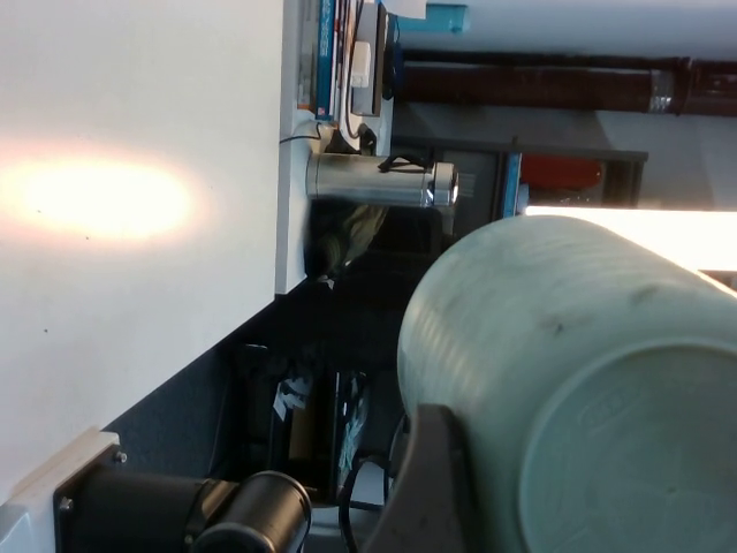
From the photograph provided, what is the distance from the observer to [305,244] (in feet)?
4.191

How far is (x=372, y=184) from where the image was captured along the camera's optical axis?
1234 mm

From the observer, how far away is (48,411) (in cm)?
47.6

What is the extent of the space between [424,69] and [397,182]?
8.312ft

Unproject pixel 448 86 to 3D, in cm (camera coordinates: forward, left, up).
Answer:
(355.7, -42.9, 101.5)

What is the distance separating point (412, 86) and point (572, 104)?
80.7 cm

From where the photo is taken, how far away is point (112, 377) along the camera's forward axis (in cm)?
56.4

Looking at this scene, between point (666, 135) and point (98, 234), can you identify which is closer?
point (98, 234)

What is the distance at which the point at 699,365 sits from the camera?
0.093m

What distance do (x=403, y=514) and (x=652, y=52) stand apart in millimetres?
3771

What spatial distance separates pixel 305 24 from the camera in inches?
43.04

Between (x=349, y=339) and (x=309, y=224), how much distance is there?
0.765m

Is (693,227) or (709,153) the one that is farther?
(709,153)

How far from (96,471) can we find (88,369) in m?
0.075

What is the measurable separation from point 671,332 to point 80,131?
0.480 m

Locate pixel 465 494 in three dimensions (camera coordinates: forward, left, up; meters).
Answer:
(0.085, -0.012, -0.025)

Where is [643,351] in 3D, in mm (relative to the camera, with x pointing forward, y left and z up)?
(93, -37, -9)

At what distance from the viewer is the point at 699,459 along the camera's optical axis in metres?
0.092

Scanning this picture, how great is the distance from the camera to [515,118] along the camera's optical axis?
11.847ft

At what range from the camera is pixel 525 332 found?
106 mm

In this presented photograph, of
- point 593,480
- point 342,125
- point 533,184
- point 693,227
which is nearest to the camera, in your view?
point 593,480

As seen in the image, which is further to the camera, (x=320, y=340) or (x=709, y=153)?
(x=709, y=153)

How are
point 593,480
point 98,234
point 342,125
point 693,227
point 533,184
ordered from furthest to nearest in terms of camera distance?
point 533,184, point 693,227, point 342,125, point 98,234, point 593,480
